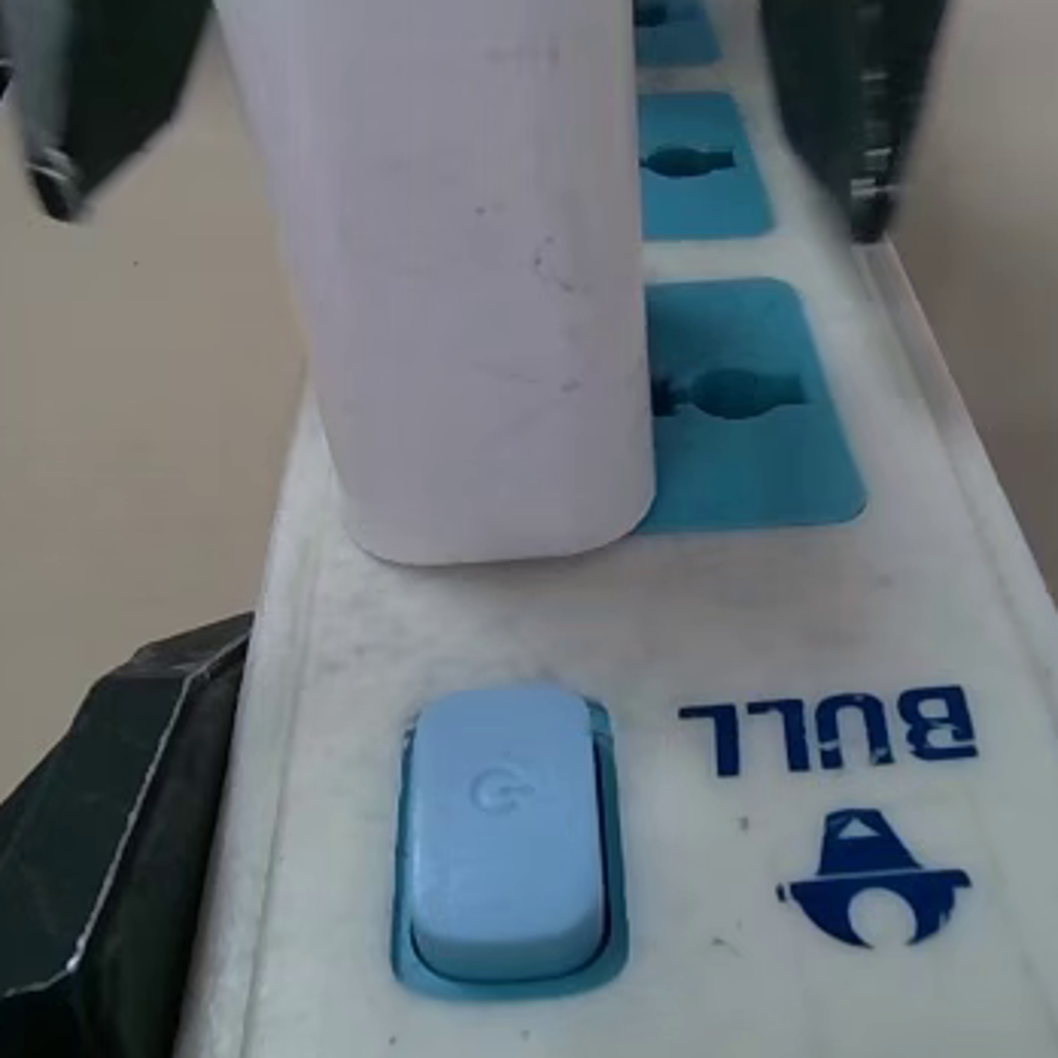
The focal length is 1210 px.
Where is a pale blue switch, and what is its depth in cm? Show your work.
Pixel: (503, 801)
Endpoints: (506, 688), (506, 980)
Size in pixels = 980 − 688 = 292 px
True size ≈ 1.7 cm
Distance = focal length × true size / size in pixels = 1210 × 1.7 / 292 = 7.0 cm
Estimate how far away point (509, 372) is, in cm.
7.6
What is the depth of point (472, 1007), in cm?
6.4
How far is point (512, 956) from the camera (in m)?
0.064
